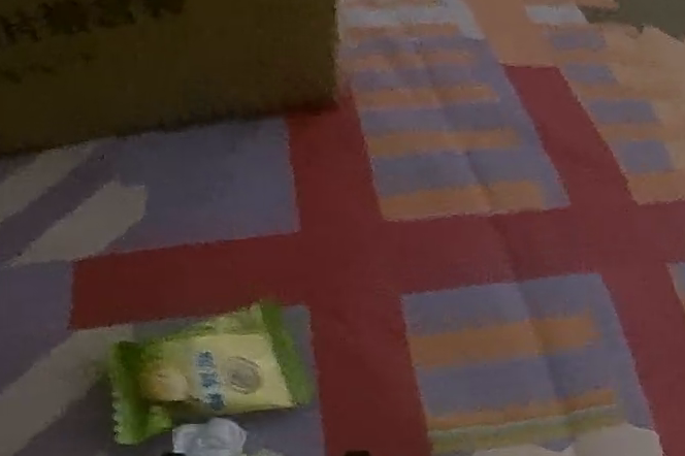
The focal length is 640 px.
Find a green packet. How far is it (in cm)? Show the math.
Location: (240, 360)
Endpoints: (113, 392), (298, 349)
Apparent size = sqrt((298 - 113)^2 + (392 - 349)^2) = 190 px
Actual size: about 4.8 cm
Depth = focal length * actual size / apparent size = 640 * 4.8 / 190 = 16.2 cm
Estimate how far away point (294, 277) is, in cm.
17.7
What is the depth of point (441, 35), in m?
0.24
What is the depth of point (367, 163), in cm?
19.9
